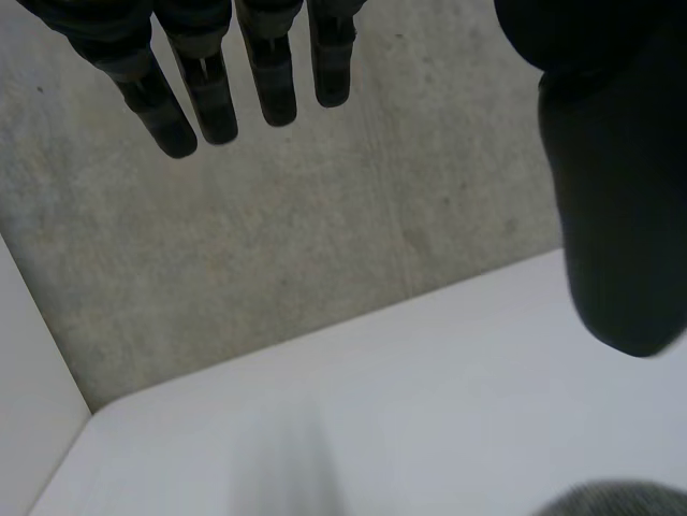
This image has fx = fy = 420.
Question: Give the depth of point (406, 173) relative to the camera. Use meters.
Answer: 0.697 metres

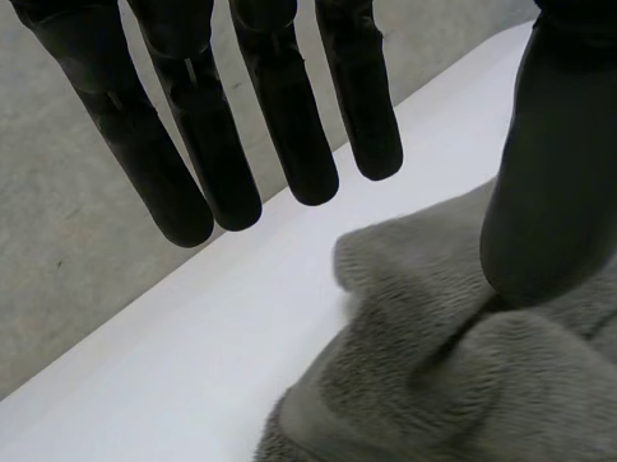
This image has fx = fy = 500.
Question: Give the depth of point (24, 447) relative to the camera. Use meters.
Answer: 0.481 metres

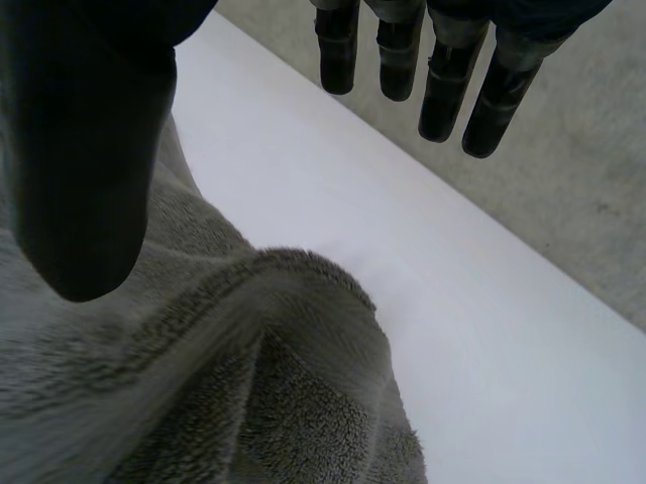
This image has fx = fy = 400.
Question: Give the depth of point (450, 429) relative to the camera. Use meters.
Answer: 0.329 metres

